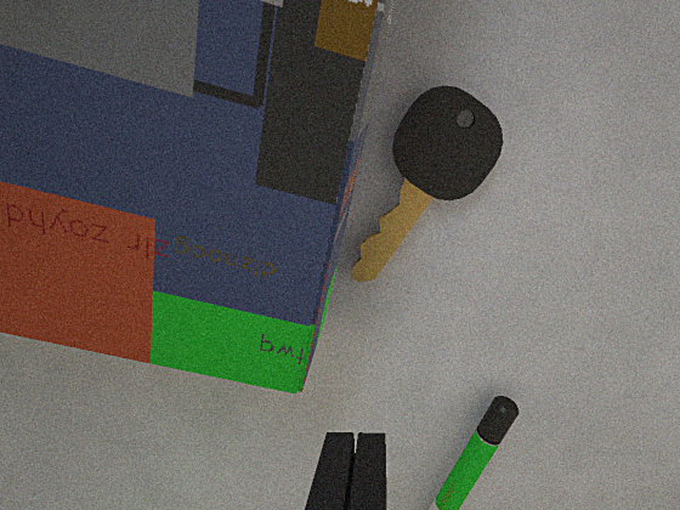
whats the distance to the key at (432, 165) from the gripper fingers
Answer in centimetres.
Approximately 7 cm.
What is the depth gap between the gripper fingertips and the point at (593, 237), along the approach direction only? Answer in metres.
Approximately 0.03 m.
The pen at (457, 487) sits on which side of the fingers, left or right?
Right.
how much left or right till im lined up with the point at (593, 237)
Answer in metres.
0.06 m to the right.
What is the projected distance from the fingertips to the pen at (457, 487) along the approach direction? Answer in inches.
Approximately 1 in.
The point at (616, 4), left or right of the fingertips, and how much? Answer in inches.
2 in to the right.
